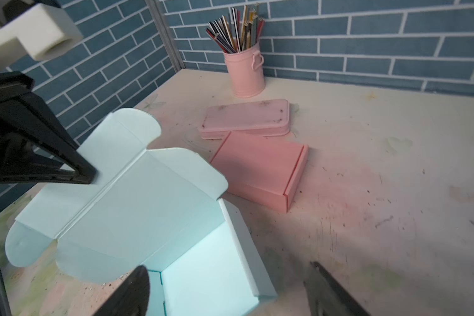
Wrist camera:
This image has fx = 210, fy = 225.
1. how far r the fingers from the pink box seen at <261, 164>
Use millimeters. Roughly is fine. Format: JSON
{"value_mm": 267}
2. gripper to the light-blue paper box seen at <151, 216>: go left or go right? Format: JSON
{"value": "left"}
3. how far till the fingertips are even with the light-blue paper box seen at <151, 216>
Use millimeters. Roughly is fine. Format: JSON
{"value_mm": 116}
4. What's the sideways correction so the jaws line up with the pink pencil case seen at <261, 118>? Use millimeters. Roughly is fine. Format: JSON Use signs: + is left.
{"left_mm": -85}
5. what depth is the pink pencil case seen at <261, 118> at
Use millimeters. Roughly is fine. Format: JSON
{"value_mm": 452}
